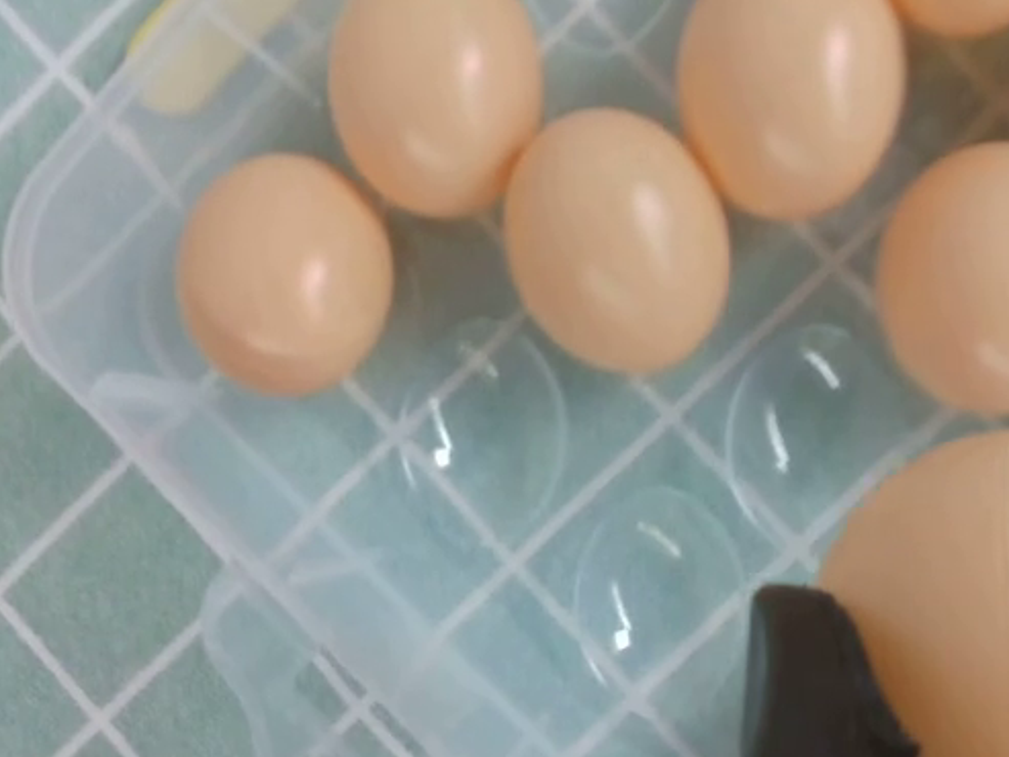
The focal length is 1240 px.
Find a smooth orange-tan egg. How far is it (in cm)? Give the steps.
Position in the image: (283, 266)
Opposite edges: (285, 156), (285, 393)
Size in pixels = 393 - 156 = 237 px
True size ≈ 4.9 cm
Depth = focal length · true size / size in pixels = 1240 · 4.9 / 237 = 25.6 cm
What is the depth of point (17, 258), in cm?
29.9
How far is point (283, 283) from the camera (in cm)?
24.3
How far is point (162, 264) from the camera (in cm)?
29.4
